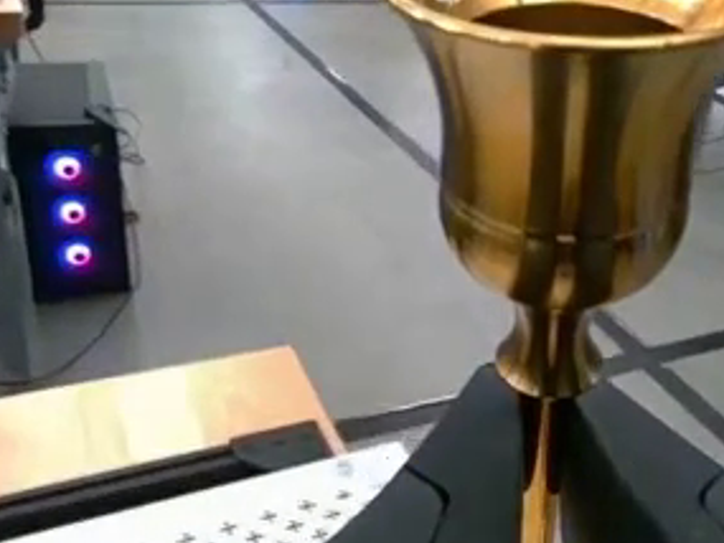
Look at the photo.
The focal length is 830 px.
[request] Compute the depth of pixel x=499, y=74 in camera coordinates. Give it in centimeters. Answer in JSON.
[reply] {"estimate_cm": 7.3}
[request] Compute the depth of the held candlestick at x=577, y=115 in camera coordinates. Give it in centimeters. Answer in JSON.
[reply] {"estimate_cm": 7.2}
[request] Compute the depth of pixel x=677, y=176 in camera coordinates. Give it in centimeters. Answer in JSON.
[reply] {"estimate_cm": 8.0}
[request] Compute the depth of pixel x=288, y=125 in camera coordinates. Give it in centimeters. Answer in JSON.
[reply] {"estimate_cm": 339.2}
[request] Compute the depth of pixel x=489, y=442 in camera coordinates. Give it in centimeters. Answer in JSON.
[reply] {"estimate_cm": 8.0}
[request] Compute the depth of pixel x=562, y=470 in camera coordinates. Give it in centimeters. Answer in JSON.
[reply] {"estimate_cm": 9.2}
